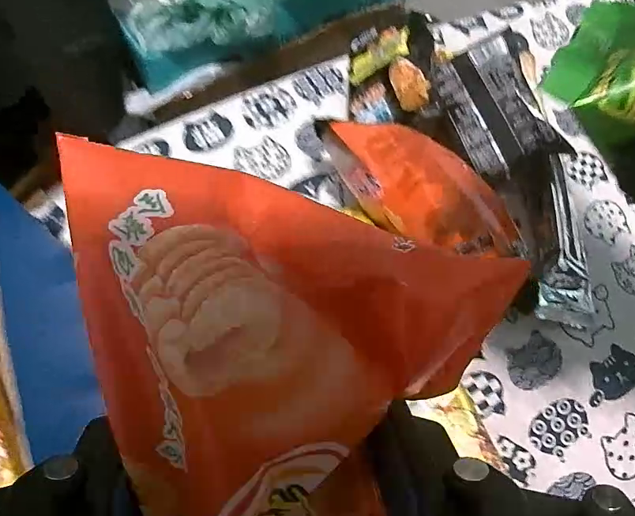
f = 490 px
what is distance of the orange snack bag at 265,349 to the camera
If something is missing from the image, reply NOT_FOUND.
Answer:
About 3 inches.
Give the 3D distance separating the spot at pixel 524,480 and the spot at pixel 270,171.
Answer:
Roughly 11 inches.
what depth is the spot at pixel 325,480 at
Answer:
Approximately 4 inches.
